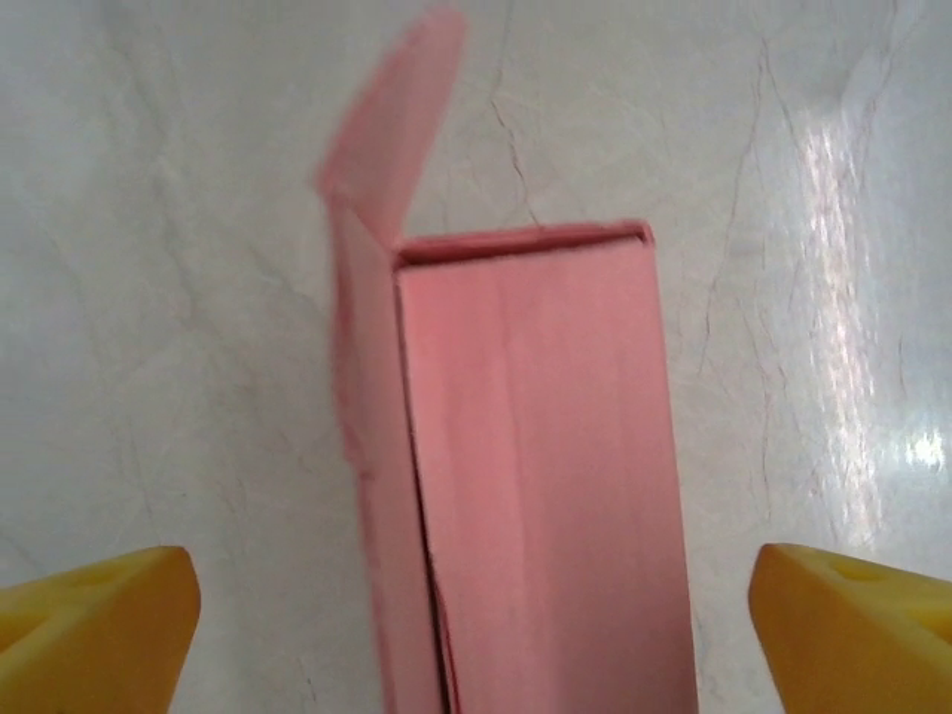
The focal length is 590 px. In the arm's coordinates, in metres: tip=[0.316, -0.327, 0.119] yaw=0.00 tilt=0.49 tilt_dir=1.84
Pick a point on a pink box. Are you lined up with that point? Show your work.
Pink box: pixel (503, 408)
Spot straight below the gripper: (472, 579)
Offset right in the image ≈ 0.006 m
Offset up in the image ≈ 0.028 m
Image right, in the arm's axes = (cos(yaw), sin(yaw)) = (cos(0.00), sin(0.00)) = (1.000, 0.000)
Image up, in the arm's axes = (-sin(yaw), cos(yaw)) = (0.000, 1.000)
Move = offset right × image right + offset up × image up = 0.006 × (1.000, 0.000) + 0.028 × (0.000, 1.000) = (0.006, 0.028) m
New position = tip + move = (0.316, -0.327) + (0.006, 0.028) = (0.322, -0.299) m
Distance to move = √(0.006² + 0.028²) = 0.029 m
Lined up (within 0.02 m)? 0.029 ≥ 0.02, so no
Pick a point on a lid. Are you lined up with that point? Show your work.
Lid: pixel (372, 170)
Spot straight below the gripper: (472, 579)
Offset right in the image ≈ -0.046 m
Offset up in the image ≈ 0.100 m
Image right, in the arm's axes = (cos(yaw), sin(yaw)) = (cos(0.00), sin(0.00)) = (1.000, 0.000)
Image up, in the arm's axes = (-sin(yaw), cos(yaw)) = (0.000, 1.000)
Move = offset right × image right + offset up × image up = -0.046 × (1.000, 0.000) + 0.100 × (0.000, 1.000) = (-0.046, 0.100) m
New position = tip + move = (0.316, -0.327) + (-0.046, 0.100) = (0.270, -0.227) m
Distance to move = √((-0.046)² + 0.100²) = 0.110 m
Lined up (within 0.02 m)? 0.110 ≥ 0.02, so no
